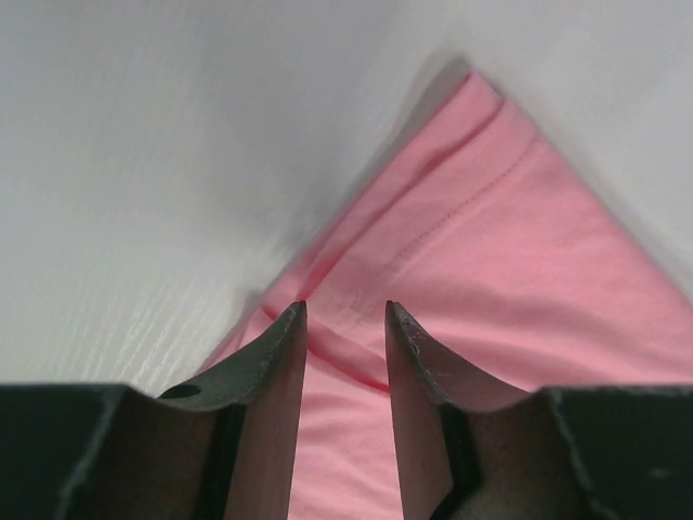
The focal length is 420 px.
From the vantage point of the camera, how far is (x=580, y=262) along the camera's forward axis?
0.524 feet

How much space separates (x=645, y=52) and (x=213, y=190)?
151mm

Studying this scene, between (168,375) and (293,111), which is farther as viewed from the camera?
(168,375)

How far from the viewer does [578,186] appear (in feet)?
0.484

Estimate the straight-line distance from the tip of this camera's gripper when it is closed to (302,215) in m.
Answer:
0.041

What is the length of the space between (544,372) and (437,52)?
135 mm

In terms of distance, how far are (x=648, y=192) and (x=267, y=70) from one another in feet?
0.457

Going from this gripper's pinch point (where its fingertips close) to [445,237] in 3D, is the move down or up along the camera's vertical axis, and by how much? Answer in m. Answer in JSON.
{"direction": "up", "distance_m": 0.027}

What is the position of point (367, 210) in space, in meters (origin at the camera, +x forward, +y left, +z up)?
(0.155, -0.006, 0.019)

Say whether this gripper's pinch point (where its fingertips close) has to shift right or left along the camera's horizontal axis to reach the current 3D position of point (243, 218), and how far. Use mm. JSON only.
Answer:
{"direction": "left", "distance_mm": 39}

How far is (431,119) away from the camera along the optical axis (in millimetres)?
139

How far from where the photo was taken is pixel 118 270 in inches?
6.83

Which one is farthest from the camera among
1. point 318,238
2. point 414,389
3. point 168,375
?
point 168,375

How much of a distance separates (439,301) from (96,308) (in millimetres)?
146

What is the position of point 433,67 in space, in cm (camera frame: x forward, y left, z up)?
(13.6, -2.7, 6.3)

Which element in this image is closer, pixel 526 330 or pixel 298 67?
pixel 298 67

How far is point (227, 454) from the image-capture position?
0.058 metres

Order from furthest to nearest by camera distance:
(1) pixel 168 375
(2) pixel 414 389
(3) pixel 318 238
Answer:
1. (1) pixel 168 375
2. (3) pixel 318 238
3. (2) pixel 414 389

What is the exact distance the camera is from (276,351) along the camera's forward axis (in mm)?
100

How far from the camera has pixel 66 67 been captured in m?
0.141

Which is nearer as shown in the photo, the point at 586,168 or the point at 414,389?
the point at 414,389

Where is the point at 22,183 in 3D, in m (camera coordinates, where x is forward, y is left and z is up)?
(0.159, 0.125, 0.030)

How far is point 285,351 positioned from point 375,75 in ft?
0.306

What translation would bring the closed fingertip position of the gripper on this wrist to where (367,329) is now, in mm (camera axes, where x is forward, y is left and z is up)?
(26, -9, -10)

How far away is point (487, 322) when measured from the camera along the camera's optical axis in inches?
6.75

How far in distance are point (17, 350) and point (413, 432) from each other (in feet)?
0.642

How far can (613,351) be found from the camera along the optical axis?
0.576ft
